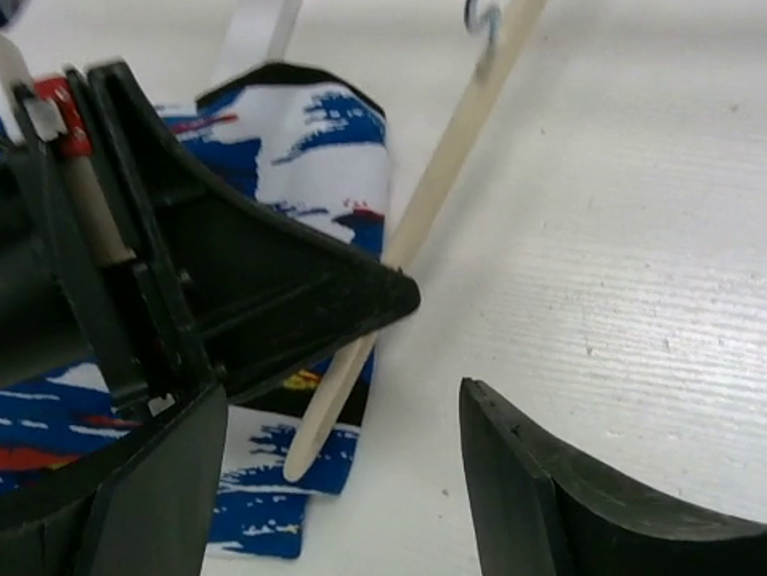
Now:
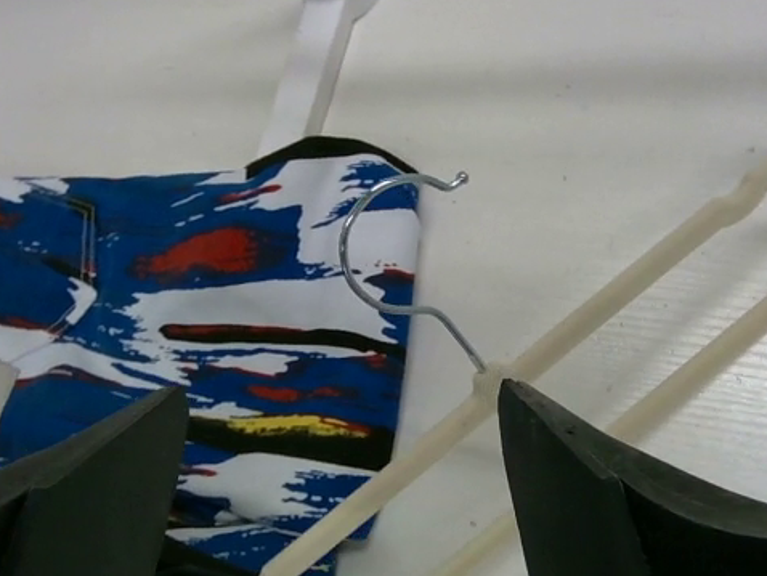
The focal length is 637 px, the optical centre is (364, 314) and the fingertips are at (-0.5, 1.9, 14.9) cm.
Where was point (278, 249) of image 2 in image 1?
[234, 186]
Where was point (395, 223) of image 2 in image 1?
[364, 159]
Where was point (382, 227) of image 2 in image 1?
[351, 162]
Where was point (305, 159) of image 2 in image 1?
[266, 85]
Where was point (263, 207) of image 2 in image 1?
[219, 140]
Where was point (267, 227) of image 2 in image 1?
[221, 162]
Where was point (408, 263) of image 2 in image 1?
[378, 203]
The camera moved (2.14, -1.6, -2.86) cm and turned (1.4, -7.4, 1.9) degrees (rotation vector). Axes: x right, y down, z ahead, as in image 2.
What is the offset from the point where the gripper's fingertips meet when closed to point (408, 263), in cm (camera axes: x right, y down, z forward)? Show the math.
Match in image 1: (378, 203)
Lens distortion: small
Corrected for the turn = (378, 203) rotated by (-1.4, 7.4, -1.9) degrees = (457, 216)
Disparity in x = 457 - 408 = 49 px
Pixels from centre = 457 - 364 = 93 px
Depth = (focal length × move right - pixels from centre × move ahead) / disparity = (637 × 2.14 - 93 × (-2.86)) / 49 = (1363.18 - (-265.98)) / 49 = 1629.16 / 49 = 33.2 cm
Right of the camera = (x - centre x) × depth / focal length = (408 - 364) × 33.2 / 637 = 2.3 cm
Down from the camera = (y - centre y) × depth / focal length = (263 - 314) × 33.2 / 637 = -2.7 cm
From the fingertips = (right, down, depth) - fingertips = (2.3, -2.7, 33.2) - (-0.5, 1.9, 14.9) = (2.8, -4.6, 18.3) cm
Between the fingers? no
